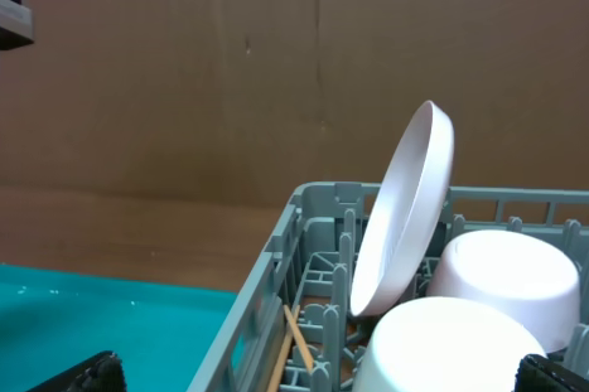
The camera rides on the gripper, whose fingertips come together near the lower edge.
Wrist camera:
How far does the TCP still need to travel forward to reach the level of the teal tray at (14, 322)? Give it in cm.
Still 24.8 centimetres.
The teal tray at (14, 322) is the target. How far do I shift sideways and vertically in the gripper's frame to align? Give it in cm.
Shift 30.0 centimetres left and 18.1 centimetres down.
